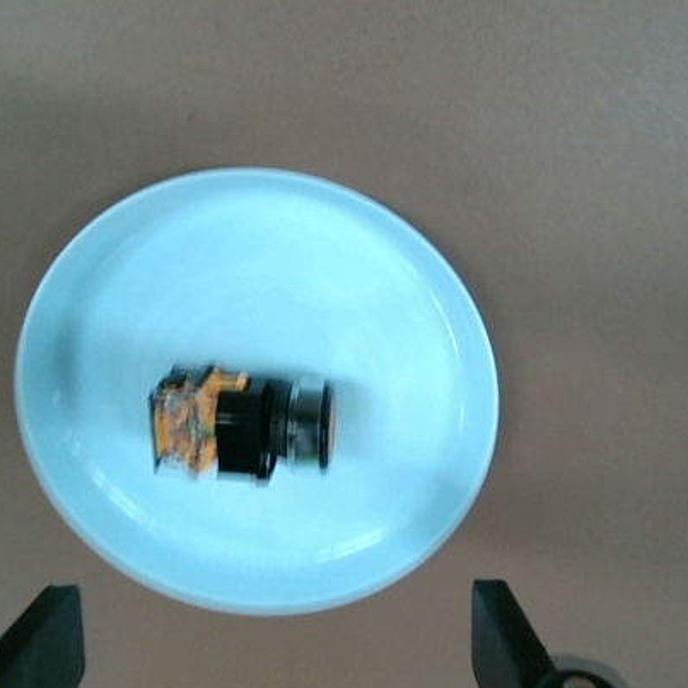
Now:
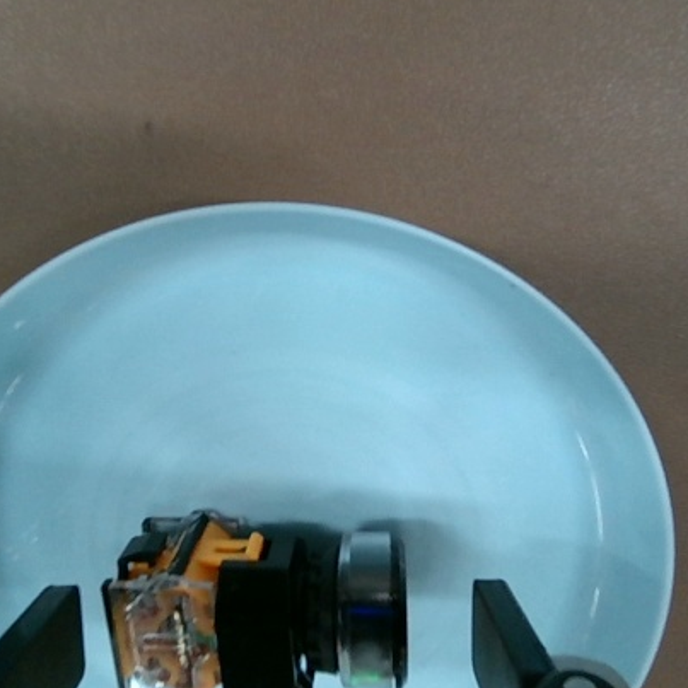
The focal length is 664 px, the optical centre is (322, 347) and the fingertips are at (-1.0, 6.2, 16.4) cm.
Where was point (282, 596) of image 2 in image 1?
[256, 411]
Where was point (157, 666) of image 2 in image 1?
[179, 444]
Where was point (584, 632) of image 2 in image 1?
[446, 456]
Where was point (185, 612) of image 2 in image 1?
[197, 415]
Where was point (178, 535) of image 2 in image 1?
[194, 373]
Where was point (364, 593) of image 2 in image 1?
[305, 412]
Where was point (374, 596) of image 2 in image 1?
[311, 411]
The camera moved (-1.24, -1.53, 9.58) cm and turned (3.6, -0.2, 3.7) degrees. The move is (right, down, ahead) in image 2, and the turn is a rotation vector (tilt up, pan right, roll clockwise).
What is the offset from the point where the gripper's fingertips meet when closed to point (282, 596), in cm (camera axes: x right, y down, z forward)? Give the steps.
Match in image 1: (256, 411)
Lens distortion: small
Corrected for the turn = (256, 411) rotated by (-3.6, 0.2, -3.7) degrees = (263, 457)
Shift in y = 457 − 596 = -139 px
Pixels from centre = 457 − 347 = 110 px
Depth = (focal length × move down − pixels from centre × move ahead) ÷ shift = (664 × (-1.53) − 110 × 9.58) ÷ (-139) = (-1015.92 − 1053.8) ÷ (-139) = -2069.72 ÷ (-139) = 14.9 cm
Right of the camera = (x − centre x) × depth ÷ focal length = (282 − 322) × 14.9 ÷ 664 = -0.9 cm
Down from the camera = (y − centre y) × depth ÷ focal length = (596 − 347) × 14.9 ÷ 664 = 5.6 cm
Offset = (right, down, depth) − fingertips = (-0.9, 5.6, 14.9) − (-1.0, 6.2, 16.4) = (0.1, -0.6, -1.5) cm
Is that point where the fingertips would close? yes
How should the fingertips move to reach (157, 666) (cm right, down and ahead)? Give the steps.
Match in image 1: (179, 444)
Lens distortion: small
Corrected for the turn = (179, 444) rotated by (-3.6, 0.2, -3.7) degrees = (188, 496)
Shift in y = 496 − 666 = -170 px
Pixels from centre = 496 − 347 = 149 px
Depth = (focal length × move down − pixels from centre × move ahead) ÷ shift = (664 × (-1.53) − 149 × 9.58) ÷ (-170) = (-1015.92 − 1427.42) ÷ (-170) = -2443.34 ÷ (-170) = 14.4 cm
Right of the camera = (x − centre x) × depth ÷ focal length = (157 − 322) × 14.4 ÷ 664 = -3.6 cm
Down from the camera = (y − centre y) × depth ÷ focal length = (666 − 347) × 14.4 ÷ 664 = 6.9 cm
Offset = (right, down, depth) − fingertips = (-3.6, 6.9, 14.4) − (-1.0, 6.2, 16.4) = (-2.6, 0.7, -2.0) cm
Is that point where the fingertips would close? maybe
